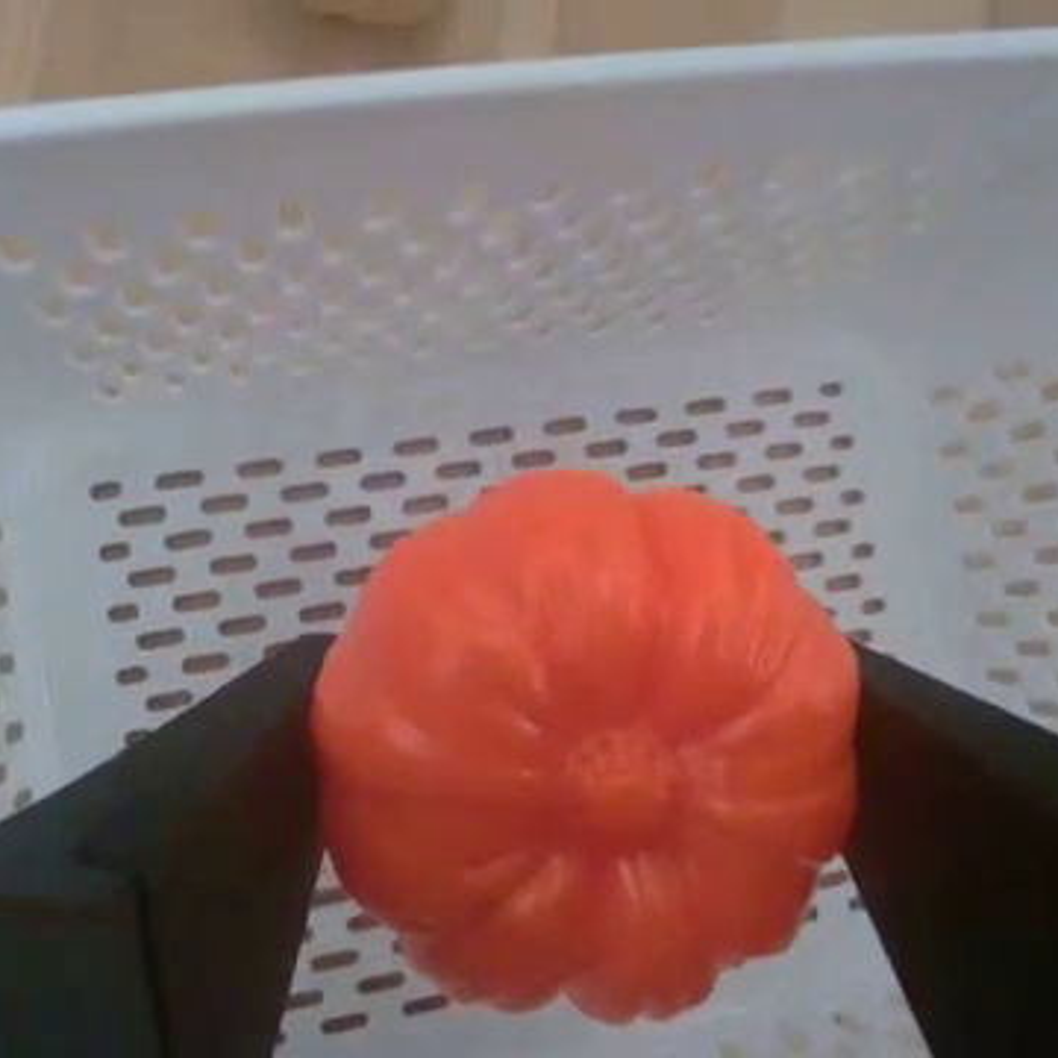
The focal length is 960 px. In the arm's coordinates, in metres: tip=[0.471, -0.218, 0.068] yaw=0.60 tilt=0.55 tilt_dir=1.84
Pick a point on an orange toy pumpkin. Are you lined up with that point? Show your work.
Orange toy pumpkin: at (586, 695)
Spot straight below the gripper: (553, 685)
Error right in the picture ≈ -0.004 m
Error up in the picture ≈ 0.000 m
Picture right, in the arm's axes = (cos(yaw), sin(yaw)) = (cos(0.60), sin(0.60)) = (0.825, 0.565)
Picture up, in the arm's axes = (-sin(yaw), cos(yaw)) = (-0.565, 0.825)
Move = error right · picture right + error up · picture up = -0.004 · (0.825, 0.565) + 0.000 · (-0.565, 0.825) = (-0.003, -0.002) m
Goal = tip + move = (0.471, -0.218) + (-0.003, -0.002) = (0.468, -0.220) m
Length of the move = √((-0.003)² + (-0.002)²) = 0.004 m
Lined up (within 0.02 m)? 0.004 < 0.02, so yes
